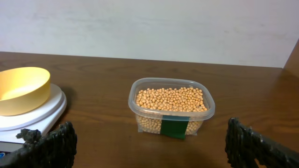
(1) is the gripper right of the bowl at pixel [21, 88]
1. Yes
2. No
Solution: 1
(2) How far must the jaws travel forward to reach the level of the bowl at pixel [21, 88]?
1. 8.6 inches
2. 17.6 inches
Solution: 1
